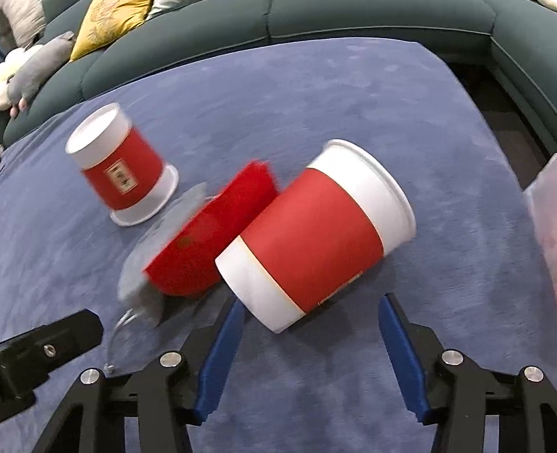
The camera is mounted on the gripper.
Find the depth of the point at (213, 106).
30.4cm.
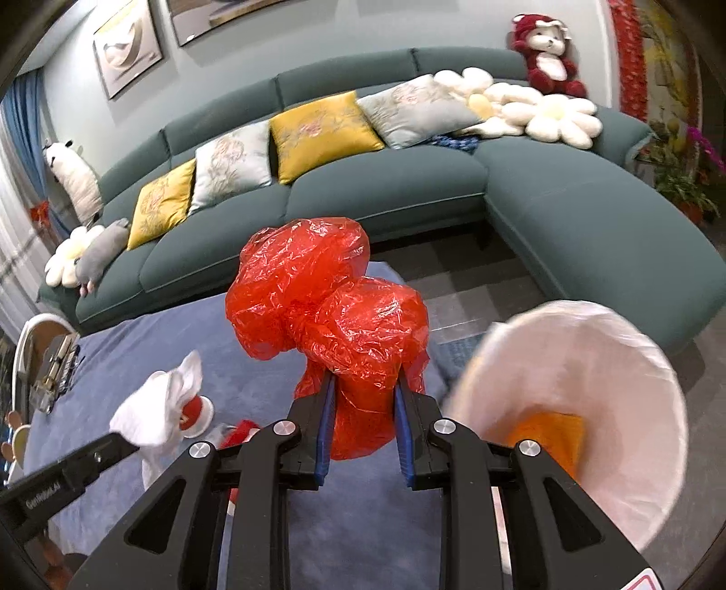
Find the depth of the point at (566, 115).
85.0cm.
